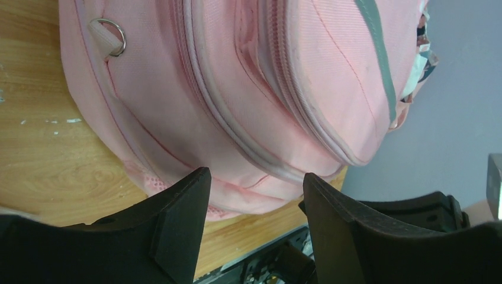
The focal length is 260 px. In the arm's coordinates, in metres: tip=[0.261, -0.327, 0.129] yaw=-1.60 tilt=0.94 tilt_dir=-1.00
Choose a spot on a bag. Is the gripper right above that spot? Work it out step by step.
Bag: pixel (248, 88)
Spot straight below the gripper: (229, 164)
Offset right in the image ≈ 0.000 m
Offset up in the image ≈ 0.051 m
Image right, in the arm's axes = (cos(yaw), sin(yaw)) = (cos(-1.60), sin(-1.60)) = (-0.029, -1.000)
Image up, in the arm's axes = (-sin(yaw), cos(yaw)) = (1.000, -0.029)
Move = offset right × image right + offset up × image up = 0.000 × (-0.029, -1.000) + 0.051 × (1.000, -0.029) = (0.051, -0.001) m
Goal = tip + move = (0.261, -0.327) + (0.051, -0.001) = (0.312, -0.328) m
Length of the move = √(0.051² + (-0.001)²) = 0.051 m
Lined up (within 0.02 m)? 0.051 ≥ 0.02, so no
